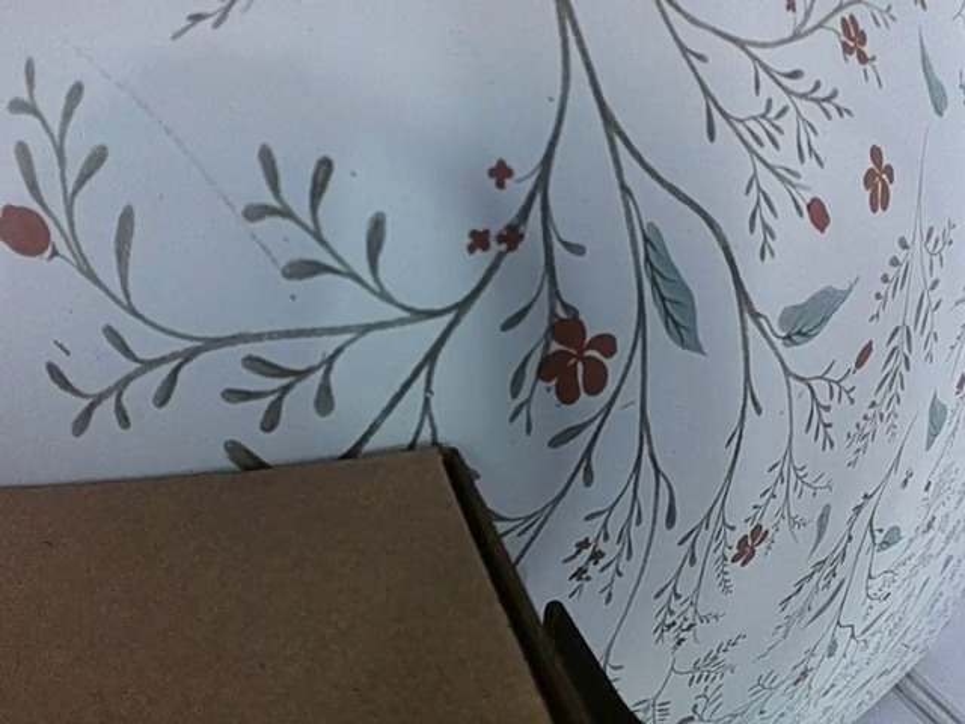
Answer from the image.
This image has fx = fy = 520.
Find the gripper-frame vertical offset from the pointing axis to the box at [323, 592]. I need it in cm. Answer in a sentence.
Move 3.6 cm up.
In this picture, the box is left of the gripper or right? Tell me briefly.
Left, as far as I can tell.
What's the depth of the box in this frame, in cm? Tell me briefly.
Looks like 5.8 cm.
